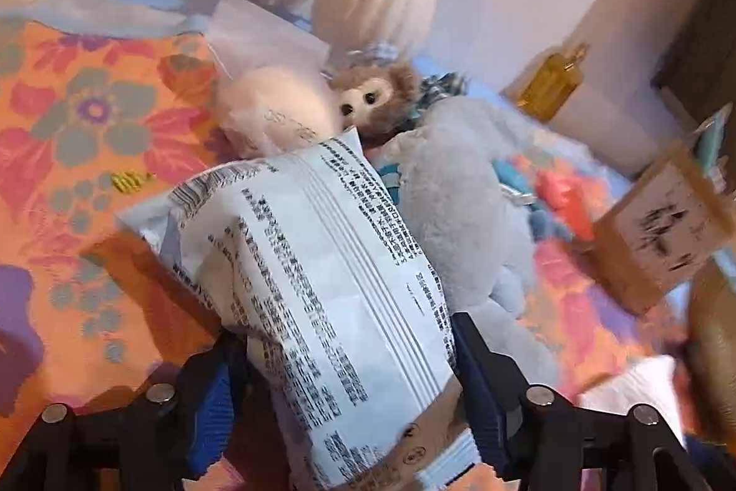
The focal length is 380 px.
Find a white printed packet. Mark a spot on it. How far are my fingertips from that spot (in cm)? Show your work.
Where the fingertips would meet: at (347, 320), depth ~ 13.1 cm
White printed packet: at (298, 249), depth ~ 9.4 cm
Ahead = object depth - fingertip depth = 9.4 - 13.1 = -3.7 cm
Right of the fingertips ~ -1.2 cm
Down from the fingertips ~ -2.8 cm
Distance = sqrt(ahead**2 + right**2 + down**2) = sqrt((-3.7)**2 + (-1.2)**2 + (-2.8)**2) = 4.8 cm
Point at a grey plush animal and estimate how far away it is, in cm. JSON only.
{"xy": [472, 232], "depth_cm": 13.3}
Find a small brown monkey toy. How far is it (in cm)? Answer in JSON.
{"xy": [378, 97], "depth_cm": 20.3}
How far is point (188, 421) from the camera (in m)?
0.067
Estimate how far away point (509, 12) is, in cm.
39.3
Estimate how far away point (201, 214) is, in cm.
9.8
